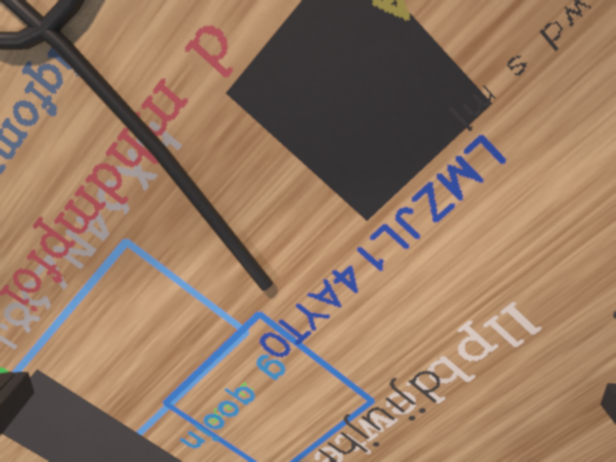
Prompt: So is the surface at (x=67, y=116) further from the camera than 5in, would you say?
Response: Yes.

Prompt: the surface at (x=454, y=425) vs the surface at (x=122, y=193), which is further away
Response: The surface at (x=454, y=425) is the farther one.

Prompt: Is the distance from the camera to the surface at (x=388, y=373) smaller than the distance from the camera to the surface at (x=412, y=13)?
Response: No.

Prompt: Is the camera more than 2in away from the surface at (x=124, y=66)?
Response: Yes.

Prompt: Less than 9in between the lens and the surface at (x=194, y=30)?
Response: Yes.

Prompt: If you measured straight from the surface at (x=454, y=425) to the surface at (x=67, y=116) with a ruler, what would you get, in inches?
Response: Looks like 8.2in.

